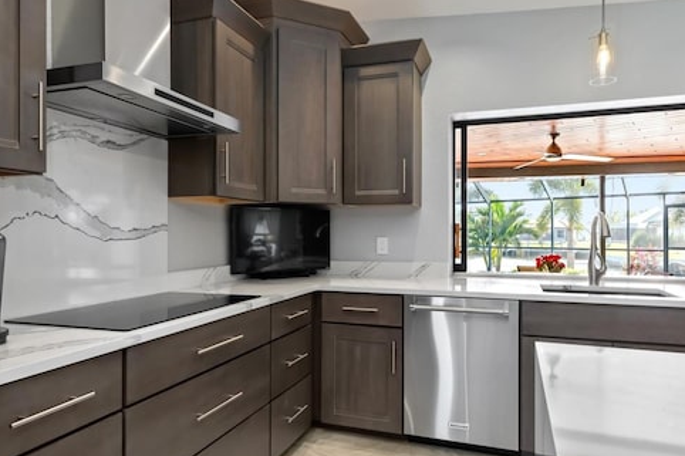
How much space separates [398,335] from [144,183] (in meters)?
1.49

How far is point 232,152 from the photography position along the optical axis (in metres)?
2.44

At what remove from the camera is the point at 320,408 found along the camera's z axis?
269 cm

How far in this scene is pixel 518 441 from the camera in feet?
7.69

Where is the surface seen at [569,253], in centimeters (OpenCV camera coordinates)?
(164, 19, 334)

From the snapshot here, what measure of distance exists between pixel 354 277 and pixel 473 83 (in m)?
1.49

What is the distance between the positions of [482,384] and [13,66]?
7.52 ft

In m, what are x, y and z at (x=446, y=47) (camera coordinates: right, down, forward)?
(0.69, -1.18, 3.08)

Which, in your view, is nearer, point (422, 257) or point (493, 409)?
point (493, 409)

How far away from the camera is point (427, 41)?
313cm

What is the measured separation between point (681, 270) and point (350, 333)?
2.20 metres

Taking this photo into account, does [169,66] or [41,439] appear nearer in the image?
[41,439]

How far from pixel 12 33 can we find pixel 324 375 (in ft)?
6.77

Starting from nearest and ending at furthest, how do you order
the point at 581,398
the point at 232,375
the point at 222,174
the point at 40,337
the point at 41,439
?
the point at 581,398, the point at 41,439, the point at 40,337, the point at 232,375, the point at 222,174

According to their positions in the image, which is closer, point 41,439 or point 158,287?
point 41,439

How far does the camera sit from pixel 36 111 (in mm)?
1409

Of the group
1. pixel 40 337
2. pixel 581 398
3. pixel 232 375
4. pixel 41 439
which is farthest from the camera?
pixel 232 375

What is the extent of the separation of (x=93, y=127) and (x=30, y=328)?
2.90 feet

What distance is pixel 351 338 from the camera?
2.64 m

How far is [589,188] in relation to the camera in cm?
330

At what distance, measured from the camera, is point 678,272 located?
296 cm

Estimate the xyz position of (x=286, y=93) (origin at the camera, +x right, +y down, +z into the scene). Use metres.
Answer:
(-0.31, -0.76, 2.72)

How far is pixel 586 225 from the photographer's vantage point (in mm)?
3295
